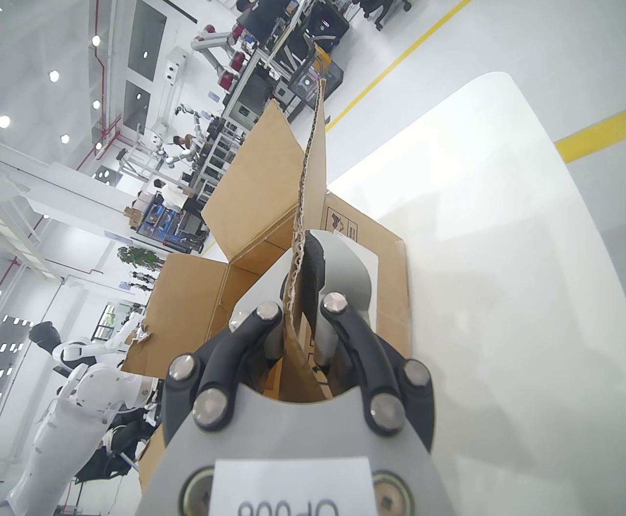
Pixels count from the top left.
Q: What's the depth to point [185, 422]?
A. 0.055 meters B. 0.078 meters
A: A
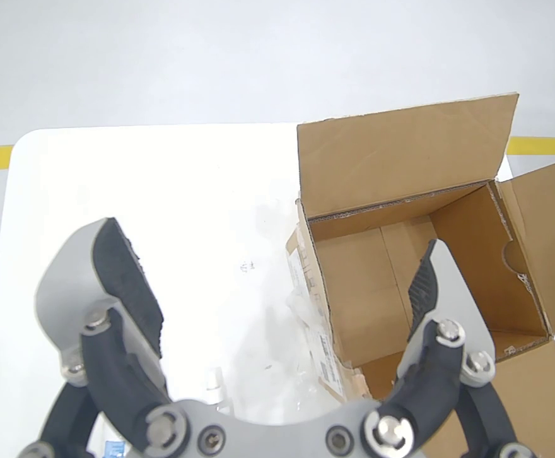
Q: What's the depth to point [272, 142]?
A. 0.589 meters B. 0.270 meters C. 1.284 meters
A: A
